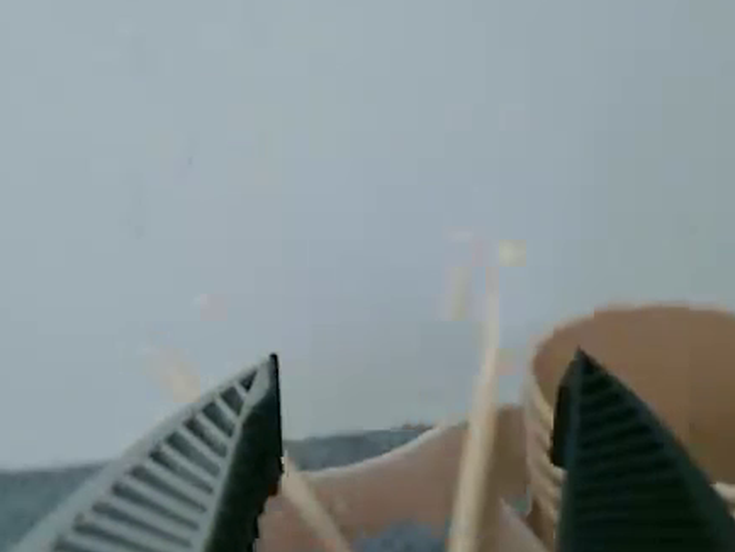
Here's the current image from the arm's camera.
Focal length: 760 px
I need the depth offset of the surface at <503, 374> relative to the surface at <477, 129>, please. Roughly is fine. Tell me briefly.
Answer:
Roughly 0.07 meters farther from the camera.
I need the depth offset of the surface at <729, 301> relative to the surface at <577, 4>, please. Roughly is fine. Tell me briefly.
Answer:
Roughly 0.11 meters farther from the camera.
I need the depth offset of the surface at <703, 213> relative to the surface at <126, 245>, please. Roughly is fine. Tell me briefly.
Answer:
Roughly 0.07 meters farther from the camera.
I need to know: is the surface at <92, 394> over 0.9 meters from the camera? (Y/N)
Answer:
N
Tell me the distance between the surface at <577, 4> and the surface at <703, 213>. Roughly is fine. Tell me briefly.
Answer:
That's roughly 0.15 meters.
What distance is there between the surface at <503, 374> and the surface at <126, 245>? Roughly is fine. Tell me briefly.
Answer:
About 0.23 meters, straight-line.
